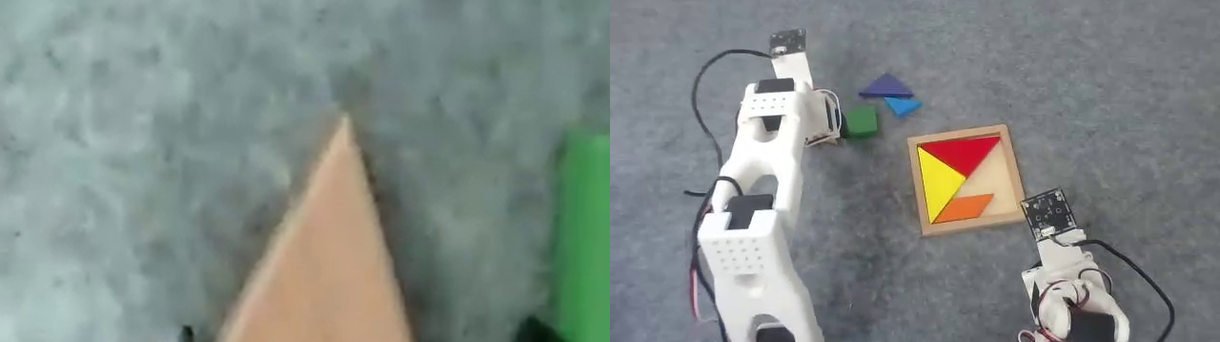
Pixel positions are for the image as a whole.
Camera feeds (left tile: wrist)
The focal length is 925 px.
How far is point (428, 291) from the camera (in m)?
0.120
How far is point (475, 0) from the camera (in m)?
0.112
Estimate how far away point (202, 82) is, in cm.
11.2
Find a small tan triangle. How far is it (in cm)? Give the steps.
Location: (327, 310)
Opposite edges: (217, 341), (399, 290)
Span in the image = sqrt((399 - 217)^2 + (341 - 290)^2) = 189 px
Real span ≈ 2.3 cm
Depth = focal length * real span / span in the image = 925 * 2.3 / 189 = 11.3 cm
